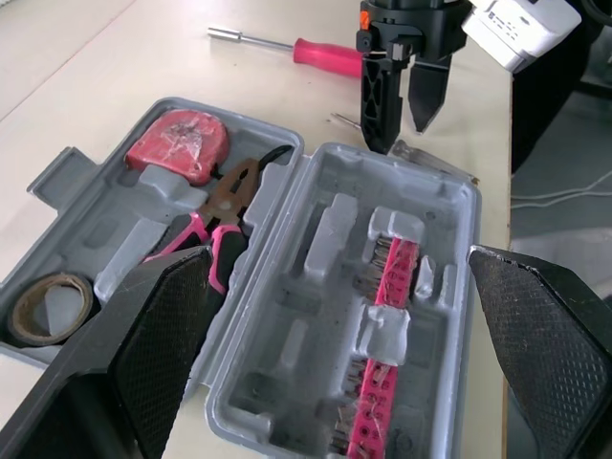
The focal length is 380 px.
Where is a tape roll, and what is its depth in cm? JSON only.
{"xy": [44, 307], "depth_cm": 20.8}
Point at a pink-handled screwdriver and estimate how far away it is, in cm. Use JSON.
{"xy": [316, 50], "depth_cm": 34.9}
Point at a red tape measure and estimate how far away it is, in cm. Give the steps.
Location: (183, 140)
Edges: (143, 135), (226, 155)
Size in the image = √((226 − 143)² + (155 − 135)²) = 85 px
Physical size ≈ 6.1 cm
Distance = focal length × physical size ÷ size in the image = 380 × 6.1 ÷ 85 = 27.3 cm
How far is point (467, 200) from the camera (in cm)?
25.9
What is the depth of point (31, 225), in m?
0.25
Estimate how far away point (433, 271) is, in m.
0.23
